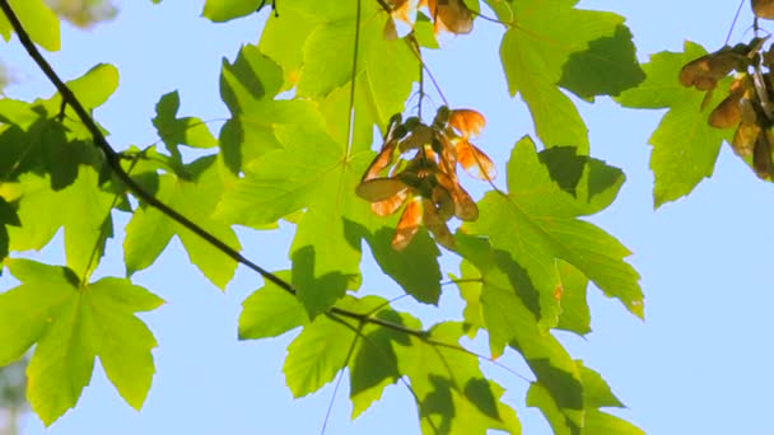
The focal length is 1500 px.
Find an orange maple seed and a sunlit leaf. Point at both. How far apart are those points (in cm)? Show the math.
Orange maple seed: pixel (385, 149), depth ≈ 74.8 cm
Sunlit leaf: pixel (558, 228), depth ≈ 79.7 cm
Difference in the image plane ≈ 10.0 cm
Depth difference = 79.7 - 74.8 = 4.9 cm
Distance = √(difference in the image plane² + depth difference²) = √(10.0² + 4.9²) = 11.1 cm
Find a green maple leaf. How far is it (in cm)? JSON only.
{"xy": [313, 187], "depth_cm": 81.4}
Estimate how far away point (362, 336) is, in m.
0.90
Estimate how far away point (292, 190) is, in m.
0.81
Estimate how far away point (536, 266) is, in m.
0.79
